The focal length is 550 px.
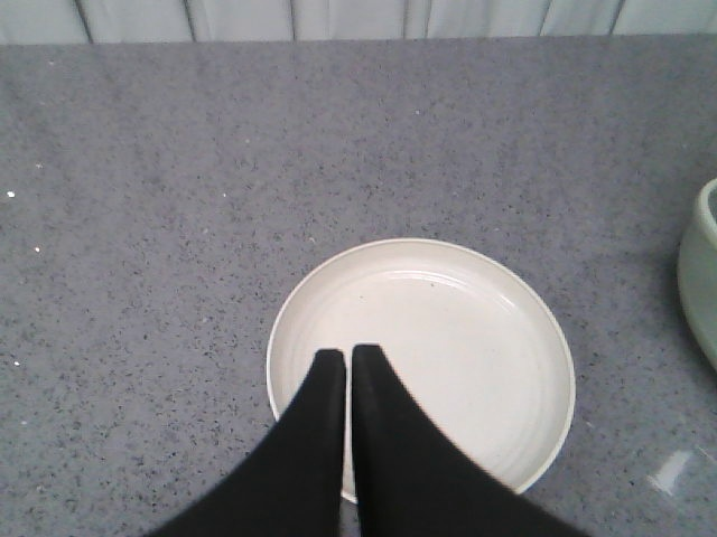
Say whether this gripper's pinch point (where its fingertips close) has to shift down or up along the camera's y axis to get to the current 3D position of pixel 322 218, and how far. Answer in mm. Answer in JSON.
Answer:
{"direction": "up", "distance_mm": 54}

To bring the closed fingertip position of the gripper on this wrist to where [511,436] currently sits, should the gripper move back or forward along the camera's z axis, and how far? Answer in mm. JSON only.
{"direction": "forward", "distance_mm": 226}

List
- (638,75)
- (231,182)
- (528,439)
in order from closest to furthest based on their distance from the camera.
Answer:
(528,439) → (231,182) → (638,75)

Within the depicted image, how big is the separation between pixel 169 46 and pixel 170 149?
0.188 metres

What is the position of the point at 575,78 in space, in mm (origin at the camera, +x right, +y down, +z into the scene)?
(247, -180, 602)

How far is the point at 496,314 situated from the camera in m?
0.398

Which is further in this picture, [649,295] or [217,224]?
[217,224]

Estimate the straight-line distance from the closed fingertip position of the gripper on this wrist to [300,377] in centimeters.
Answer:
25.9

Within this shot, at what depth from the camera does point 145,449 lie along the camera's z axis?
359 mm

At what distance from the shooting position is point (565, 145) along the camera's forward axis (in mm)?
533

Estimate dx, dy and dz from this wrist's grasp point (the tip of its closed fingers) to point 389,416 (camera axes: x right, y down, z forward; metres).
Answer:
(0.007, -0.003, -0.032)

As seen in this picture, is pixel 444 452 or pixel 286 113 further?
pixel 286 113

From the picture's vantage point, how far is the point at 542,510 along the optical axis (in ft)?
0.210

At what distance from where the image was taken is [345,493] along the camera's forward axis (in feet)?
1.022

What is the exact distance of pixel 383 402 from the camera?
93mm

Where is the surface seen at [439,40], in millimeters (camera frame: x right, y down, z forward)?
(112, -242, 657)

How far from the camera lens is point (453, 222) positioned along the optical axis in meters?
0.473

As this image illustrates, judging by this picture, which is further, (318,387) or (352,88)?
(352,88)

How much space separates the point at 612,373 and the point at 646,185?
0.199 m

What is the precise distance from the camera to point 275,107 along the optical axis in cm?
58.2

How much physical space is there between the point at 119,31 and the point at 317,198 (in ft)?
1.178

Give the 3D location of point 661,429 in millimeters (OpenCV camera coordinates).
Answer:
(201, 116, 358)

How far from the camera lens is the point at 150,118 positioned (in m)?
0.577

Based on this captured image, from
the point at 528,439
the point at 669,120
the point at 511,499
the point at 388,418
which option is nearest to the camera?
the point at 511,499

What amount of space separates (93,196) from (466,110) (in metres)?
0.369

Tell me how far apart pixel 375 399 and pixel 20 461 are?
35.3 cm

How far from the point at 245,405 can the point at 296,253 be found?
131 mm
